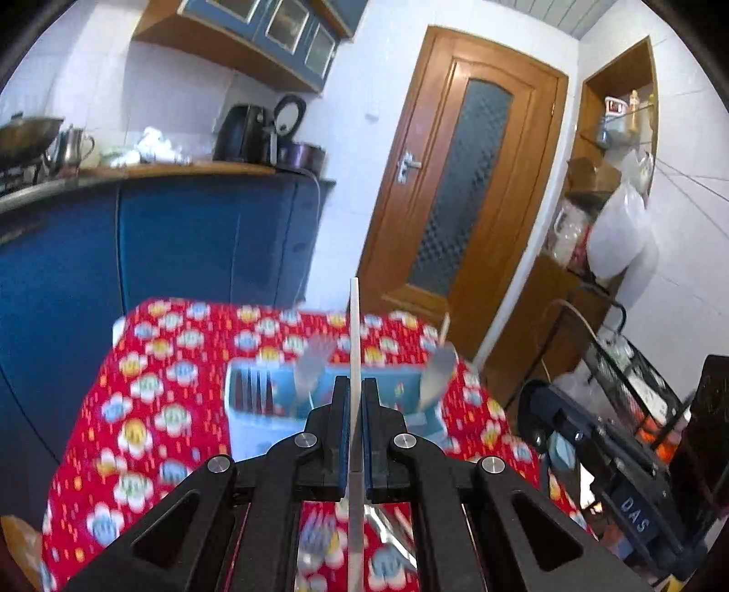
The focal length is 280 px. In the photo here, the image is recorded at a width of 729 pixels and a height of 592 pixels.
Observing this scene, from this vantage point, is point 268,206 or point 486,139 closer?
point 268,206

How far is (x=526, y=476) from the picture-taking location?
0.269m

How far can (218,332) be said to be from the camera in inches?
15.10

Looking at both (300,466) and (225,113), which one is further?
(225,113)

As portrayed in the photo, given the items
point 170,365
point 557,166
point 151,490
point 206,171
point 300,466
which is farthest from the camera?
point 557,166

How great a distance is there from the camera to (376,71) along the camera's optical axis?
1.149m

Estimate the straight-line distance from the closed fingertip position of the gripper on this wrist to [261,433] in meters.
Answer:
0.083

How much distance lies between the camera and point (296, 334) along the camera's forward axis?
0.438 meters

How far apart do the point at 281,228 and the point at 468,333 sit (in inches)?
47.14

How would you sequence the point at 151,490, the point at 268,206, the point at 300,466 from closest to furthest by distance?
the point at 300,466 → the point at 151,490 → the point at 268,206

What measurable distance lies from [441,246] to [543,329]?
0.712 meters

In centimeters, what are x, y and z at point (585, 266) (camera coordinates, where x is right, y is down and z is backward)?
(90.5, -18.1, -84.3)

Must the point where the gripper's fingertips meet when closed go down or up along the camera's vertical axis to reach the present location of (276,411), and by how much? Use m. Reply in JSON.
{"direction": "down", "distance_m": 0.051}

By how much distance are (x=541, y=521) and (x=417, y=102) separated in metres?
1.639

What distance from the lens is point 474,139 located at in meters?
1.182

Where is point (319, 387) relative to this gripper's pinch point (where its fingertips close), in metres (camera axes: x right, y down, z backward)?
(-0.033, 0.029, -0.100)

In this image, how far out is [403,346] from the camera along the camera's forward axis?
0.487 m

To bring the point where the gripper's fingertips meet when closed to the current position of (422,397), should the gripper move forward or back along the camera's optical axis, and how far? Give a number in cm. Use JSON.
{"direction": "forward", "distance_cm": 12.5}

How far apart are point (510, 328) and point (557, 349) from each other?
23.04 inches

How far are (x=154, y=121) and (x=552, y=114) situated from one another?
1.927 meters

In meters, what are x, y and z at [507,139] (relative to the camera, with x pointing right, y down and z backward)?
(0.789, -0.914, -1.127)

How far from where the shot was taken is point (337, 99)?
1.271 metres

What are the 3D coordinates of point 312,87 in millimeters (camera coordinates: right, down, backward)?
(-248, -1223, -1157)

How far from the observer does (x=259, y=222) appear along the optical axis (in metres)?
0.992

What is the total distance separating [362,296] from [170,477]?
1.514m

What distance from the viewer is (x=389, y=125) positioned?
127.5 cm

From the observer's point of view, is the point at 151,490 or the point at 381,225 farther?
the point at 381,225
